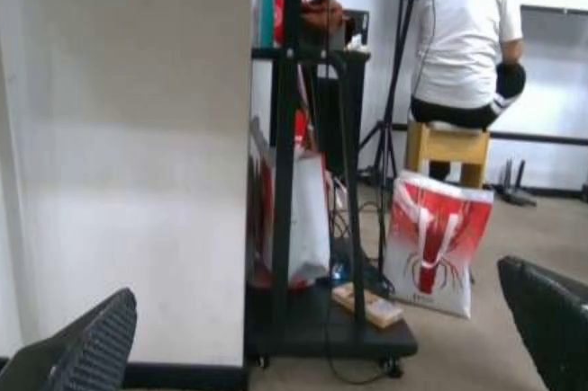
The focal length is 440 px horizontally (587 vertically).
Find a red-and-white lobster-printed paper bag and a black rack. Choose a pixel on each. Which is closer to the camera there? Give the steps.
Red-and-white lobster-printed paper bag: at (438, 218), depth ≈ 134.3 cm
Black rack: at (287, 324), depth ≈ 108.8 cm
Compare the depths: 108.8 < 134.3
Answer: black rack
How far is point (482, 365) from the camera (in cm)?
115.8
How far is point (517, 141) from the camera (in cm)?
299.0
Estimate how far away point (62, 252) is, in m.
0.879
